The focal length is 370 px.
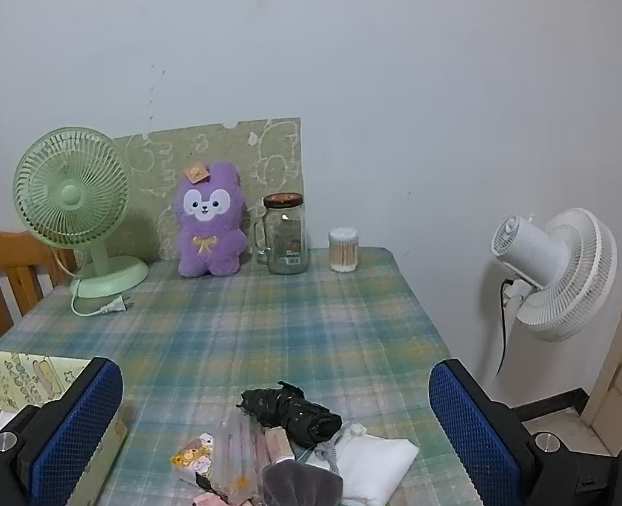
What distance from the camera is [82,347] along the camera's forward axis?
46.3cm

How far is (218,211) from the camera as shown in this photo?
66.5 centimetres

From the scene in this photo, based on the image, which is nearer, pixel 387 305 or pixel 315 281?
pixel 387 305

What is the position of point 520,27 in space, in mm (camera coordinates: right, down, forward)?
(496, -511, 639)

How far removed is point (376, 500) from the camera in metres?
0.221

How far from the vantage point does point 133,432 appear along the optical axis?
0.323 metres

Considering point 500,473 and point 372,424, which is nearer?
point 500,473

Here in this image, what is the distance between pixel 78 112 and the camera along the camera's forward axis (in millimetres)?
641

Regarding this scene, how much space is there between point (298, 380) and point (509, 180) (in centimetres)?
67.4

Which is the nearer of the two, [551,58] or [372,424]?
[372,424]

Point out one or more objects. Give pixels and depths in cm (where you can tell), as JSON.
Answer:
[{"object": "clear pen case", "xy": [238, 457]}, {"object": "grey velvet pouch", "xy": [300, 493], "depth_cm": 20.6}, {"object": "white folded cloth", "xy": [377, 466], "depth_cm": 24.7}]

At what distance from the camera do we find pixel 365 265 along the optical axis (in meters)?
0.703

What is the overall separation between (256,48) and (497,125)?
0.539 meters

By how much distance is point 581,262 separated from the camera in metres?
0.576

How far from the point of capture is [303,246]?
0.677 meters

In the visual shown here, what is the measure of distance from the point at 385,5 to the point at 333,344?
25.33 inches

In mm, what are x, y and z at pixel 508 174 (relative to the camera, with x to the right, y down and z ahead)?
(460, -180, 762)

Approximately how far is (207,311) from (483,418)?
528 mm
